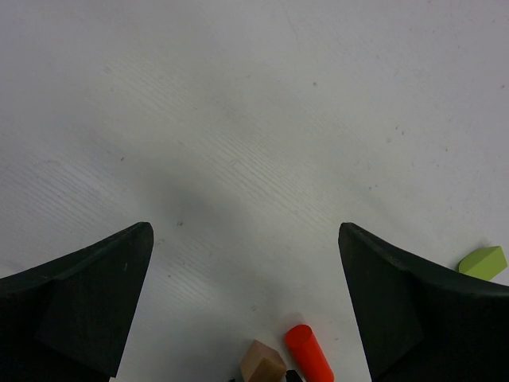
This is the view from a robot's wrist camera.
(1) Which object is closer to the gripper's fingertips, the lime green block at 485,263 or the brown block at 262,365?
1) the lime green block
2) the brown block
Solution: 2
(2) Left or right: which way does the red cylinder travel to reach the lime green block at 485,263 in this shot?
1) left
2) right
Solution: 2
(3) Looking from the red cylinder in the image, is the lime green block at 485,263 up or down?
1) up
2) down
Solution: 1
